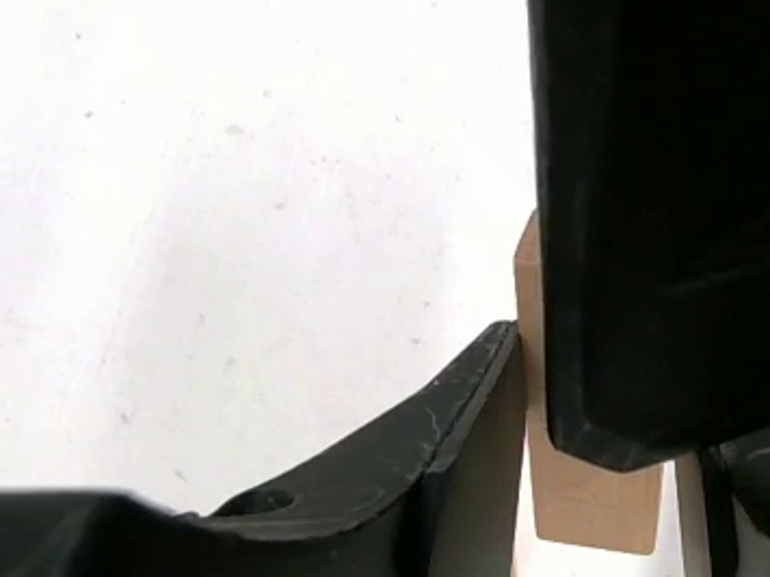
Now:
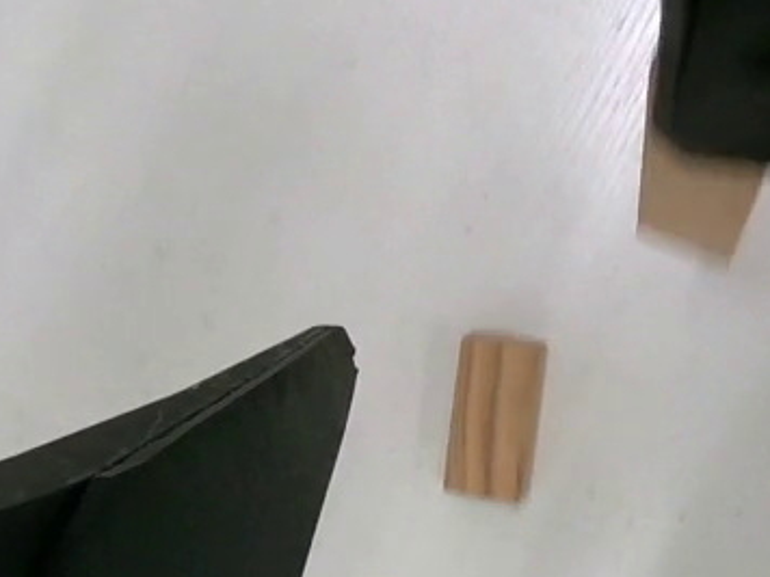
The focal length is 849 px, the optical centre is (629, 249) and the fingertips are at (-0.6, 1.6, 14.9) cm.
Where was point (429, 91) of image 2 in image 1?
[357, 217]
